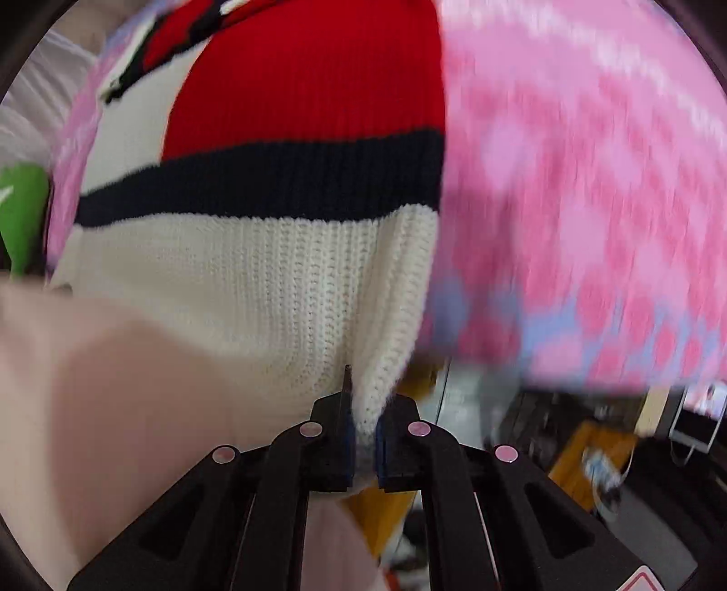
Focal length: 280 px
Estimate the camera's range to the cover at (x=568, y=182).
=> 12 centimetres
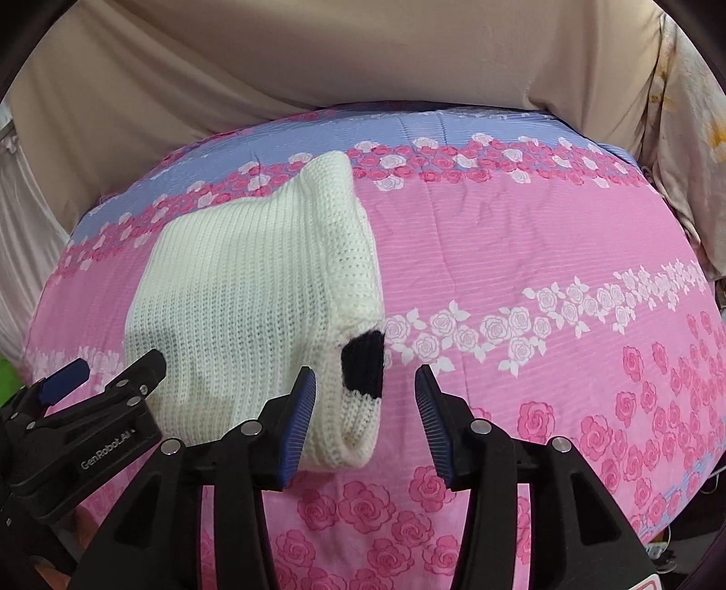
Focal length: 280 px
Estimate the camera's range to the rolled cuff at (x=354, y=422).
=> 13 centimetres
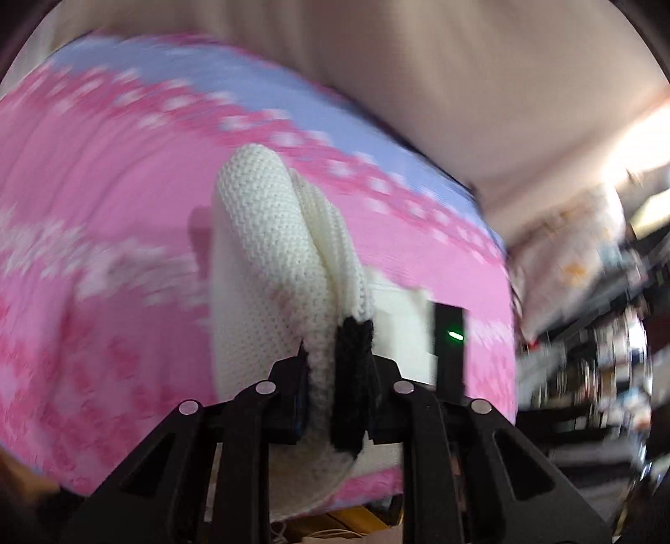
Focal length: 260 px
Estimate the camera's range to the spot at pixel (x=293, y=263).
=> 11 centimetres
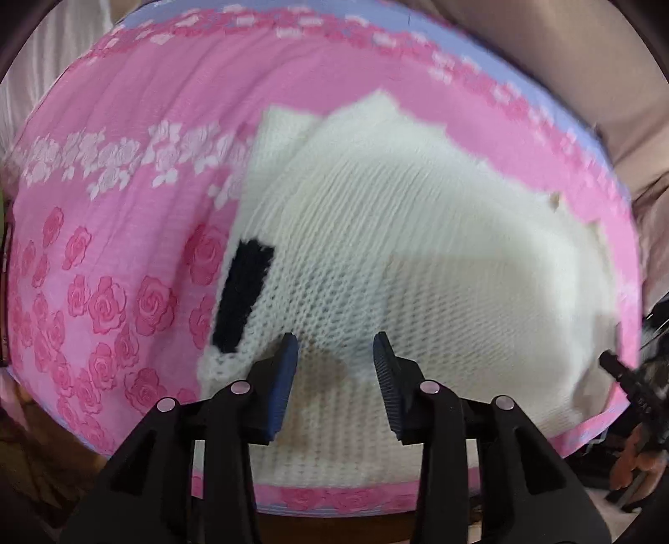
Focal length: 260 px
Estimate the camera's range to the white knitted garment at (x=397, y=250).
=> 14 centimetres
